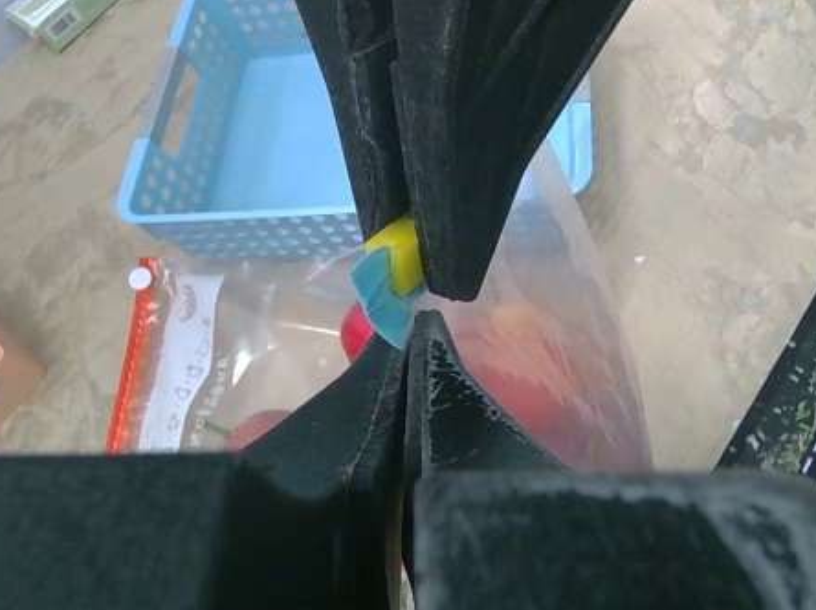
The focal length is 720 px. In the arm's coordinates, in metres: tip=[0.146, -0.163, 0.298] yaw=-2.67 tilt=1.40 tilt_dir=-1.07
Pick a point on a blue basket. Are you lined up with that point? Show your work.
Blue basket: pixel (237, 167)
Spot straight below the gripper: (542, 526)
Error right in the image ≈ -0.212 m
Error up in the image ≈ 0.260 m
Image right, in the arm's axes = (cos(yaw), sin(yaw)) = (cos(-2.67), sin(-2.67)) = (-0.891, -0.454)
Image up, in the arm's axes = (-sin(yaw), cos(yaw)) = (0.454, -0.891)
Move = error right · image right + error up · image up = -0.212 · (-0.891, -0.454) + 0.260 · (0.454, -0.891) = (0.307, -0.135) m
Goal = tip + move = (0.146, -0.163) + (0.307, -0.135) = (0.453, -0.298) m
Length of the move = √(0.307² + (-0.135)²) = 0.335 m
Lined up (within 0.02 m)? 0.335 ≥ 0.02, so no
